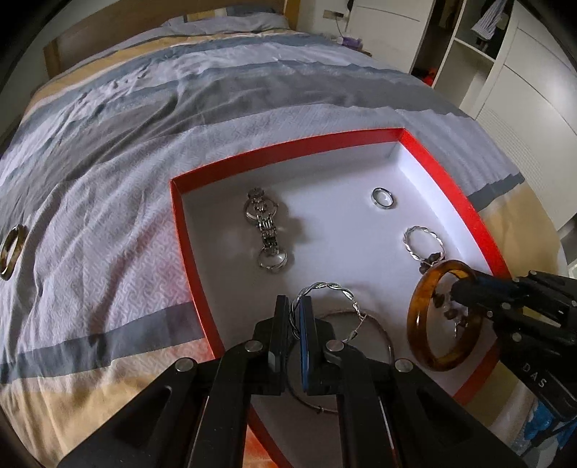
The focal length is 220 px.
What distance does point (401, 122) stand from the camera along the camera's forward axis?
0.254 metres

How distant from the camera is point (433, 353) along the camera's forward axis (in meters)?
0.119

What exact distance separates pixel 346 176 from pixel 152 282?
170 mm

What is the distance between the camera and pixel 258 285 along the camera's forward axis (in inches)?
5.20

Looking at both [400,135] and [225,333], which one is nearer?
[225,333]

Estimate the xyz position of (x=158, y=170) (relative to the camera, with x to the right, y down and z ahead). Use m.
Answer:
(-0.122, -0.068, 0.167)

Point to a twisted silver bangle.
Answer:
[323, 285]

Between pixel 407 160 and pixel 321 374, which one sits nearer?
pixel 321 374

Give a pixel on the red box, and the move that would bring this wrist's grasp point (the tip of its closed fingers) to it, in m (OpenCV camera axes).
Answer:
(289, 151), offset (-0.003, -0.100, 0.016)

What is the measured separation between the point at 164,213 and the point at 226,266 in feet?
0.224

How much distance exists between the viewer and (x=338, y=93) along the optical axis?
27.5 centimetres

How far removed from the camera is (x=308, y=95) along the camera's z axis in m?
0.258

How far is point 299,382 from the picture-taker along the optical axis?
10.7cm

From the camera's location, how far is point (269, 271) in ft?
0.449

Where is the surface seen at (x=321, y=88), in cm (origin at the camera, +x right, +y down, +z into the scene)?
(4.5, -24.5, 28.2)

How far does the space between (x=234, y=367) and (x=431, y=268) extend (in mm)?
127

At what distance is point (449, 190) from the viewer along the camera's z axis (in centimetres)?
15.4

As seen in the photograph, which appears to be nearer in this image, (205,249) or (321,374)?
(321,374)

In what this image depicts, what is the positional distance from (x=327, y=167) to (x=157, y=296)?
0.157m
